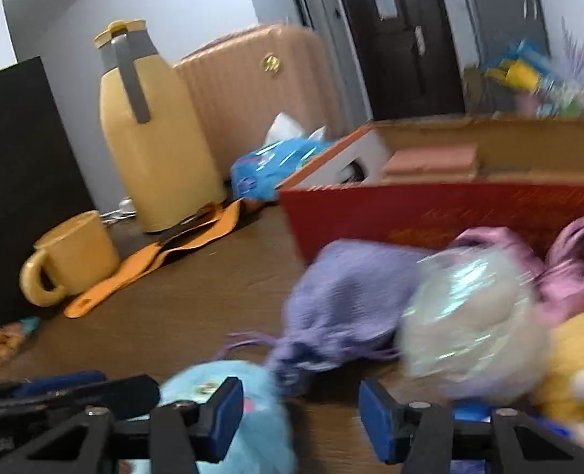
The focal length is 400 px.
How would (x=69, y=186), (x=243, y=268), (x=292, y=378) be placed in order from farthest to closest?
(x=69, y=186), (x=243, y=268), (x=292, y=378)

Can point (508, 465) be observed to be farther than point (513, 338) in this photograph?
No

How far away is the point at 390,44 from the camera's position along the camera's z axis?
430.2 centimetres

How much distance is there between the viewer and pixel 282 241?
0.411 meters

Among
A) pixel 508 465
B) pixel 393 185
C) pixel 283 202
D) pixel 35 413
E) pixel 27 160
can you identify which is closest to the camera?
pixel 508 465

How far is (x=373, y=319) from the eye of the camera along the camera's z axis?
0.219 meters

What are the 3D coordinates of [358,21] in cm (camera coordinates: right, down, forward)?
(77.0, -264.5, 430.6)

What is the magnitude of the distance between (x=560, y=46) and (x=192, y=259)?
2707 mm

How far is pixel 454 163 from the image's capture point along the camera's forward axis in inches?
15.83

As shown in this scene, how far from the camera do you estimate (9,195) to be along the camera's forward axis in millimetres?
435

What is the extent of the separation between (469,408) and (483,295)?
0.048 meters

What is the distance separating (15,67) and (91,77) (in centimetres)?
353.7

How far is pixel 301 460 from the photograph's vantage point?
0.170 meters

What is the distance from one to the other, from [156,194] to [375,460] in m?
0.473

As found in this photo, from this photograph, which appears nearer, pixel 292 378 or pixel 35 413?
pixel 35 413

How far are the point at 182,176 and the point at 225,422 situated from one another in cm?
48.7

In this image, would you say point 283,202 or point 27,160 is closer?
point 283,202

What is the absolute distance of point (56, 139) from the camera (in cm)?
50.4

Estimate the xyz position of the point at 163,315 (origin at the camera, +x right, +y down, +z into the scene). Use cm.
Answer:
(-11.5, 6.8, 34.0)

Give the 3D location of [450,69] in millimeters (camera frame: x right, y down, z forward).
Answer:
(1819, -2021, 4152)

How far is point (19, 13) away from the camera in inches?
116.10

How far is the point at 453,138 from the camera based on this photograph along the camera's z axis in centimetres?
44.5

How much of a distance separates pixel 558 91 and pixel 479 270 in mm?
2105
